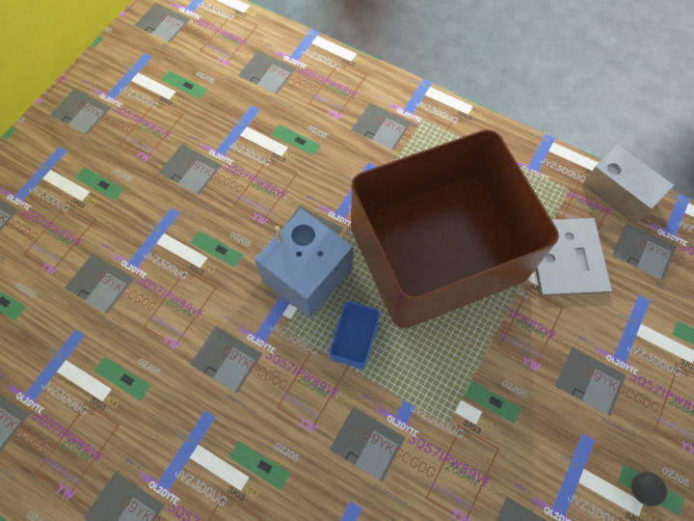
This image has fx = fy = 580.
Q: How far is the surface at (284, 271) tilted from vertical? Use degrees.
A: 90°.
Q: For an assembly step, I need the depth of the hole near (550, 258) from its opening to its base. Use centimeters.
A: 0.6 cm.
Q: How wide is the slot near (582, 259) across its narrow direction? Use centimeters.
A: 1.4 cm.
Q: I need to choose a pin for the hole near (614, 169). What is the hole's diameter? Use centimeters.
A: 2.1 cm.
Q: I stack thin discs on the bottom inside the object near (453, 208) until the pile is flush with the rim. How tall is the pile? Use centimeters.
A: 12.0 cm.
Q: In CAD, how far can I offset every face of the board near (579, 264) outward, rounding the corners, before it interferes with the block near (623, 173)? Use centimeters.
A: 4.0 cm.
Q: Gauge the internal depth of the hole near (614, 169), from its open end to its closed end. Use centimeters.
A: 0.8 cm.
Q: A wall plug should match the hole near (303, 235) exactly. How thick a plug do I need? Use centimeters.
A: 3.2 cm.
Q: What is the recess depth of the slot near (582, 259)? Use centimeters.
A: 0.6 cm.
